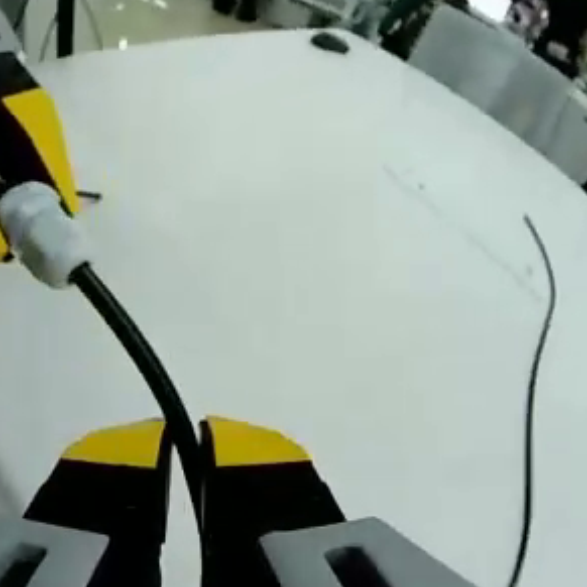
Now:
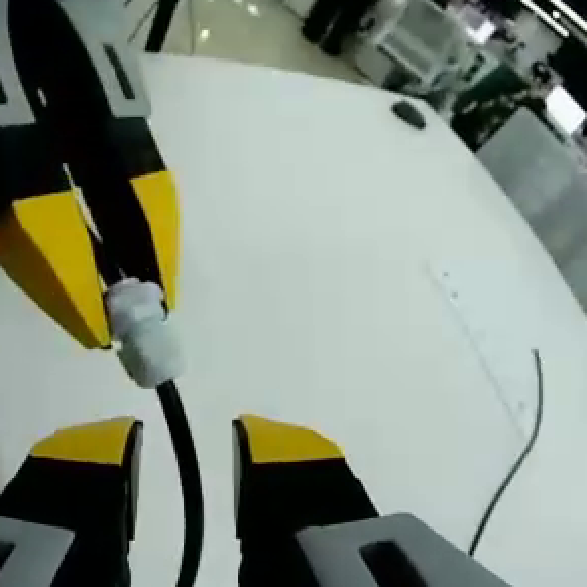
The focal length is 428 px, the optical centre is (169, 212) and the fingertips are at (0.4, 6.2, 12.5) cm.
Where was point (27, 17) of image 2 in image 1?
out of view
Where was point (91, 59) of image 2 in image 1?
out of view
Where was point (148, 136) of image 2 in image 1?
[18, 66]
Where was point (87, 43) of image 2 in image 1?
out of view
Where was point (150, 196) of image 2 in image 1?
[26, 112]
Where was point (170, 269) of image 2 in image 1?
[63, 176]
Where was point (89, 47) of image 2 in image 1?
out of view
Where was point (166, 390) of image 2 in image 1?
[84, 278]
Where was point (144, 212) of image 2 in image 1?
[22, 126]
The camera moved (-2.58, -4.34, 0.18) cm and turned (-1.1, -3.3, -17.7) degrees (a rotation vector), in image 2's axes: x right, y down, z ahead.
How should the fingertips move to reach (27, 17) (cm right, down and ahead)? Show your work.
Same point in image 1: out of view, so can't triangulate
Estimated depth ≈ 13.9 cm
Right of the camera ≈ -5.2 cm
Down from the camera ≈ -7.2 cm
From the fingertips = (right, down, depth) - fingertips = (-5.2, -7.2, 13.9) - (0.4, 6.2, 12.5) = (-5.6, -13.4, 1.4) cm
Between the fingers? no
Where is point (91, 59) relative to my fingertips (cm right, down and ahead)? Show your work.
Same point in image 1: out of view, so can't triangulate
Estimated depth ≈ 13.7 cm
Right of the camera ≈ -2.7 cm
Down from the camera ≈ -5.2 cm
From the fingertips = (right, down, depth) - fingertips = (-2.7, -5.2, 13.7) - (0.4, 6.2, 12.5) = (-3.1, -11.4, 1.2) cm
Between the fingers? no
